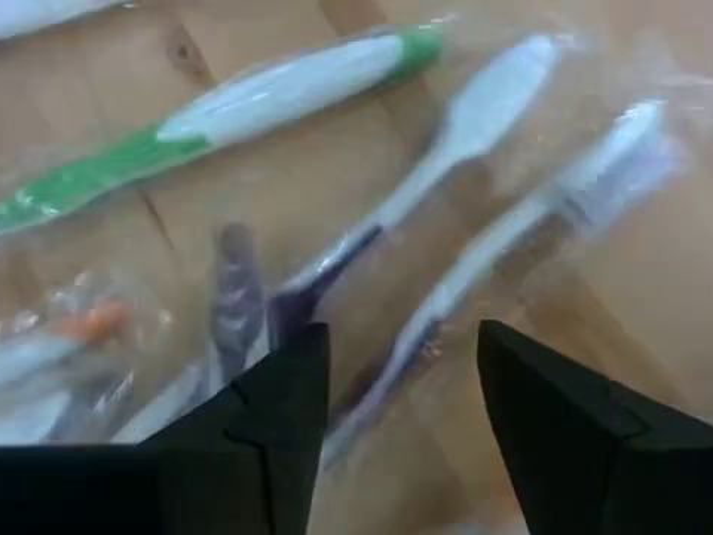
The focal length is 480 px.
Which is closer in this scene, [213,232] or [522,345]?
[522,345]

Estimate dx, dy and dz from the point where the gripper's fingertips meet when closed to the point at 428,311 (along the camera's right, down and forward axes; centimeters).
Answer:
(0.4, -0.7, 0.4)

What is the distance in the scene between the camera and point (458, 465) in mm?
113

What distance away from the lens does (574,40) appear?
11.0 cm

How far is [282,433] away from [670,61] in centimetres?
11.6

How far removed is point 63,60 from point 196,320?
7.4cm

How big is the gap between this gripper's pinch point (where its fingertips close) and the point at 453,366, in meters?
0.012

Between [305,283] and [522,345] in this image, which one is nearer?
[522,345]

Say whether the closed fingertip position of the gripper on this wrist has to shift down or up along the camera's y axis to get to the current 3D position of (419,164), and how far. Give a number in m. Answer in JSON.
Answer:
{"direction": "up", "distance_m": 0.041}

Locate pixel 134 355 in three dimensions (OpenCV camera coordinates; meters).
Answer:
(-0.054, 0.022, 0.120)

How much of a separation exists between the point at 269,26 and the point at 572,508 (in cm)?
11.8

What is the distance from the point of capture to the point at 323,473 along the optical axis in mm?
116

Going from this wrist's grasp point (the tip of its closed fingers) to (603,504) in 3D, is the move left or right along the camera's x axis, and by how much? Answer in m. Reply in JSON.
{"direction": "right", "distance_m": 0.019}

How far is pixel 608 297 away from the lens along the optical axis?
0.359 feet

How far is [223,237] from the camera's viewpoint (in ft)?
0.389

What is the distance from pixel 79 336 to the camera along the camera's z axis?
0.118 m

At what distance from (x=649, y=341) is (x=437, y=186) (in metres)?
0.060

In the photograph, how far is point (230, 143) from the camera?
4.63 inches

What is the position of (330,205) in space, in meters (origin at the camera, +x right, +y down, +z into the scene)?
(-0.006, -0.015, 0.116)

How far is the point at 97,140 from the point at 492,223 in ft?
0.325

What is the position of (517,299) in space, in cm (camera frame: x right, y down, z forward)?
(3.8, 0.7, 11.2)

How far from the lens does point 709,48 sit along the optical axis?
4.23 inches

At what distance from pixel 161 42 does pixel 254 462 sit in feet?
0.353

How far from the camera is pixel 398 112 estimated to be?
4.51 inches
